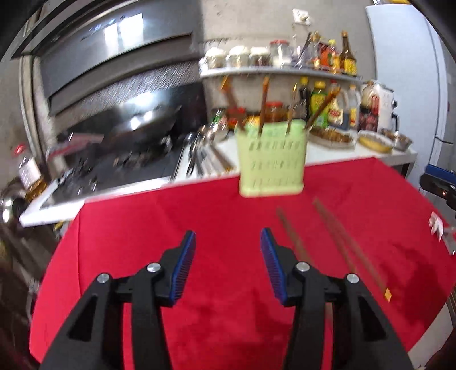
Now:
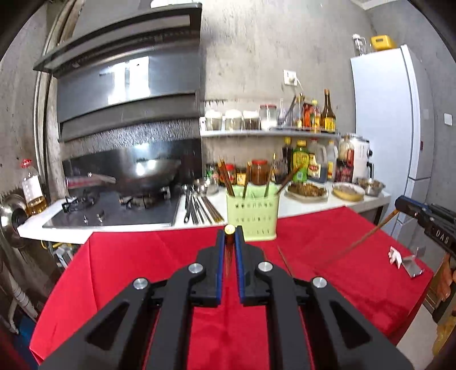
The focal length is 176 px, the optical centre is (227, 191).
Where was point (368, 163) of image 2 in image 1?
[393, 114]
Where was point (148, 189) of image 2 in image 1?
[142, 142]
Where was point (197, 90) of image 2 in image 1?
[193, 30]
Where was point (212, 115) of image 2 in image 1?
[214, 52]
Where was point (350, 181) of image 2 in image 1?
[375, 130]
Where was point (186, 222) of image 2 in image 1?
[188, 176]
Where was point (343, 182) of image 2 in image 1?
[369, 130]
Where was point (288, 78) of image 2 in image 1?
[299, 16]
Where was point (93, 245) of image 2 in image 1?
[83, 220]
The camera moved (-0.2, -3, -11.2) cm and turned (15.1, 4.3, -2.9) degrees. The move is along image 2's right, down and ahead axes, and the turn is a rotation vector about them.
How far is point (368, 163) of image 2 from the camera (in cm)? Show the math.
In image 1: (393, 114)
Lens distortion: too large to triangulate
Depth by eye ≈ 81.1 cm
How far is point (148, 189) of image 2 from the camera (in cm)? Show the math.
In image 1: (142, 142)
Lens distortion: too large to triangulate
Depth by eye ≈ 61.1 cm
